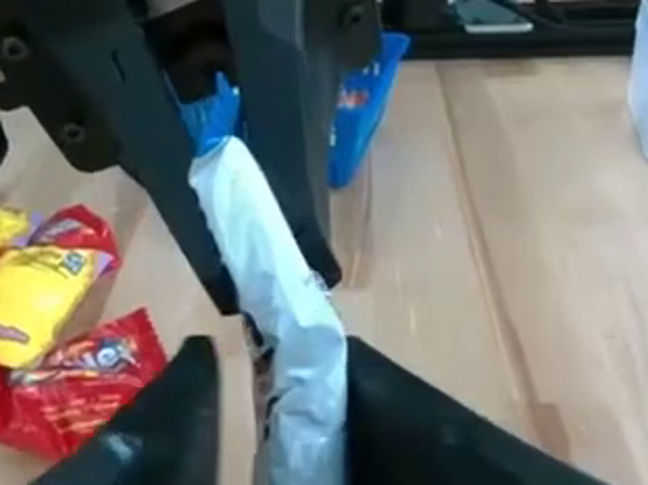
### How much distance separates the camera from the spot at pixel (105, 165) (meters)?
0.156m

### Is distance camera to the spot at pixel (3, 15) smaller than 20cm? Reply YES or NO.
YES

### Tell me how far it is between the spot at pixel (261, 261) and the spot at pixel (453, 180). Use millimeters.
335mm

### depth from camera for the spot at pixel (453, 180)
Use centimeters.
41.3cm

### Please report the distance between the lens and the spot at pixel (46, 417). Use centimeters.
24.6cm

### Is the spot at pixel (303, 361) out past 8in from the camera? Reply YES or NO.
NO

